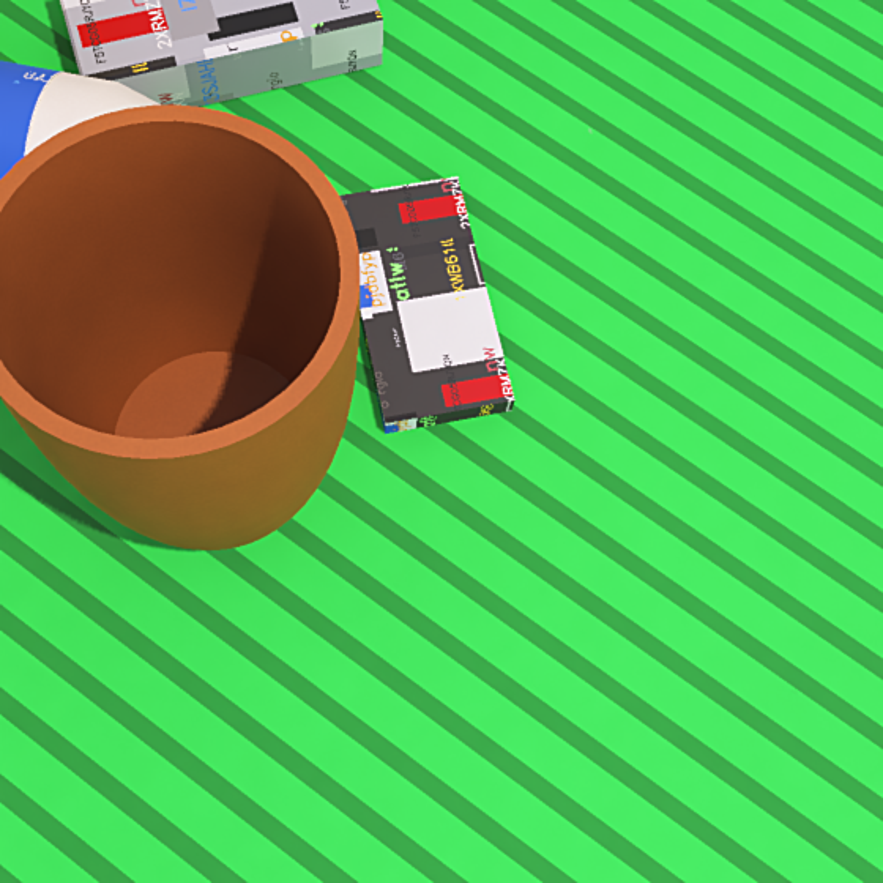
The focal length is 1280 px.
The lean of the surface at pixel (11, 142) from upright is 65°.
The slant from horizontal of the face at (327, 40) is 89°.
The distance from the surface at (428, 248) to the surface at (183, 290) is 3 inches.
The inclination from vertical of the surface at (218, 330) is 13°.
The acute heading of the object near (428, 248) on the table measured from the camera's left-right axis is 78°.
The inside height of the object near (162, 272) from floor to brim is 3 inches.
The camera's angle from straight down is 21°.
